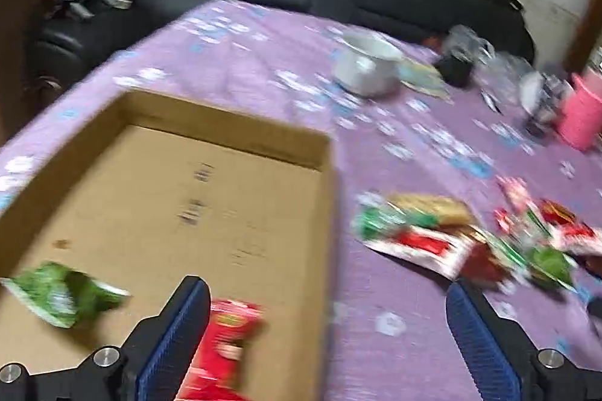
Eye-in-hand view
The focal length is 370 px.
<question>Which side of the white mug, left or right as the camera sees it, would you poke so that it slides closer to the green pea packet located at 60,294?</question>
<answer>right</answer>
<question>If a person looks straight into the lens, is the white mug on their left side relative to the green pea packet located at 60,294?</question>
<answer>yes</answer>
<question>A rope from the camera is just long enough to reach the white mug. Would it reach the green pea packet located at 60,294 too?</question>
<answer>yes</answer>
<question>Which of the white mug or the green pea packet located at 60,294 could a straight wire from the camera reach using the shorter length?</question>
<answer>the green pea packet</answer>
